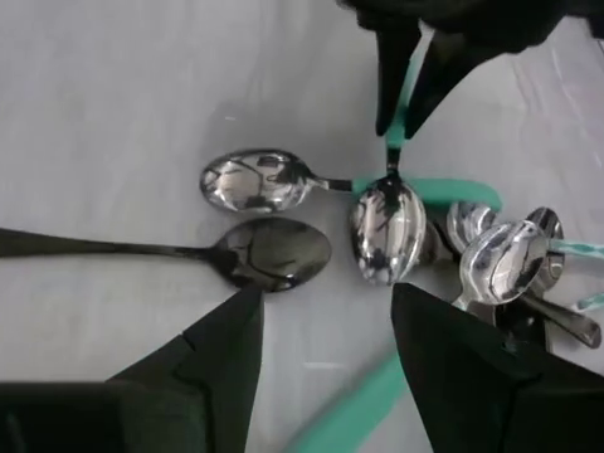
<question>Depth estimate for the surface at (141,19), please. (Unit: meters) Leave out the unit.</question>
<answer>0.246</answer>
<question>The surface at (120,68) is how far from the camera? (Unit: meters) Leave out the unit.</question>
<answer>0.226</answer>
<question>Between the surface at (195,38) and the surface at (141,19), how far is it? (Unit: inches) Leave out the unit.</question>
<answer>1.3</answer>
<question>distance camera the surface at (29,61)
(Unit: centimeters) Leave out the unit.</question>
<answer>20.8</answer>
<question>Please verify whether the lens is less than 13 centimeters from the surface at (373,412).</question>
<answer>Nope.</answer>
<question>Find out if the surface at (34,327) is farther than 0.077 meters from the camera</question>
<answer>Yep.</answer>
